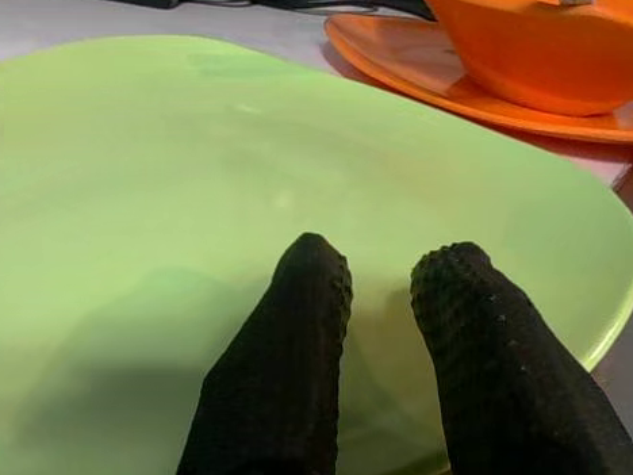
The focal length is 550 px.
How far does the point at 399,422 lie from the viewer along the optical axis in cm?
9.6

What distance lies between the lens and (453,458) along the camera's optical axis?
77 millimetres

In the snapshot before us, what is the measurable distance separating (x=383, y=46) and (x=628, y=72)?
153 millimetres

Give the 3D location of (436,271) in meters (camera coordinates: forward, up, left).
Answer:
(0.094, -0.006, -0.021)

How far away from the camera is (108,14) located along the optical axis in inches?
14.76

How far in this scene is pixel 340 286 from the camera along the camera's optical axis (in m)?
0.090

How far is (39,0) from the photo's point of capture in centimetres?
37.9

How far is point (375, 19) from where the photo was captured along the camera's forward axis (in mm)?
376

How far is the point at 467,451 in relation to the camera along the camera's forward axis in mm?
73

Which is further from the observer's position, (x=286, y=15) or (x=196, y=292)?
(x=286, y=15)

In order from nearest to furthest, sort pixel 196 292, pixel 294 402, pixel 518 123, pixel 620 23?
1. pixel 294 402
2. pixel 196 292
3. pixel 620 23
4. pixel 518 123

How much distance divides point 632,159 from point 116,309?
0.798 ft

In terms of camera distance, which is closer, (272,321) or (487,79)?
(272,321)

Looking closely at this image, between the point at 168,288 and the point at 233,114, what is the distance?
0.119 meters

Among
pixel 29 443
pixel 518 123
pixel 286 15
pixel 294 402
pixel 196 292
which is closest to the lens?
pixel 294 402

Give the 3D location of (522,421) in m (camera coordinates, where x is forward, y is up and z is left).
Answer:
(0.062, -0.021, -0.024)

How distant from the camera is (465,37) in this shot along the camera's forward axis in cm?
27.0

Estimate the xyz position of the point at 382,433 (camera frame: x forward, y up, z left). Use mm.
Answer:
(94, -34, -11)

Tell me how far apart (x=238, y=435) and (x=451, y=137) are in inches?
7.01

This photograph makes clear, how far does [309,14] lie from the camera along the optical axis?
1.442ft

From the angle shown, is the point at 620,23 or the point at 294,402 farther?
the point at 620,23

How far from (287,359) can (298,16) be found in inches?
15.99

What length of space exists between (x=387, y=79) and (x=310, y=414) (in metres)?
0.236
